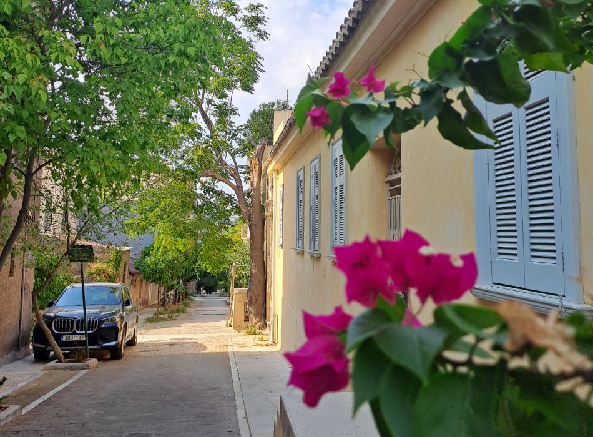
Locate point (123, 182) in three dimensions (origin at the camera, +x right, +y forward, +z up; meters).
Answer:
(-2.59, 7.53, 0.54)

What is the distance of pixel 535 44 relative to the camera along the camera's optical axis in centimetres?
110

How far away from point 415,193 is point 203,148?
15.0 m

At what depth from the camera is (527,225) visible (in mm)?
3154

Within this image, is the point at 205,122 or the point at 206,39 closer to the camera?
the point at 206,39

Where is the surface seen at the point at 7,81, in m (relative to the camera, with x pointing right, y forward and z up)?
(-3.07, 5.33, 1.46)

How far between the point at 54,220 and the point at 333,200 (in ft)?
22.9

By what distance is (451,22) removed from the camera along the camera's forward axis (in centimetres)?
427

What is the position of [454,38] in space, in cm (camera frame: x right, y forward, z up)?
(33, 105, 38)

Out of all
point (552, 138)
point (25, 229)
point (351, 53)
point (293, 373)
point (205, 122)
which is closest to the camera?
point (293, 373)

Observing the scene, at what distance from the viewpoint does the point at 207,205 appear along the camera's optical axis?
20.7 m

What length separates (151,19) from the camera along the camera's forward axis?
23.3ft

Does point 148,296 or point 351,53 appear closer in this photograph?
point 351,53

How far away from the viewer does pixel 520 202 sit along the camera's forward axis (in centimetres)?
324

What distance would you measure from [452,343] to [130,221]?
20.3 meters

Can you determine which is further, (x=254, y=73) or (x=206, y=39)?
(x=254, y=73)

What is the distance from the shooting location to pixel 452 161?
4254mm

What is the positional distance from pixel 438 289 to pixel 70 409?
8786mm

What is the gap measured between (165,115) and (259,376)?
575cm

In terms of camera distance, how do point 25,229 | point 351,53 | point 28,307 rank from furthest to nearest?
point 28,307 > point 25,229 > point 351,53

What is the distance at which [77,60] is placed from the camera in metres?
6.68

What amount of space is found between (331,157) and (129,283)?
1001 inches

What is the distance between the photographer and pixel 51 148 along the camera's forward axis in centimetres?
683
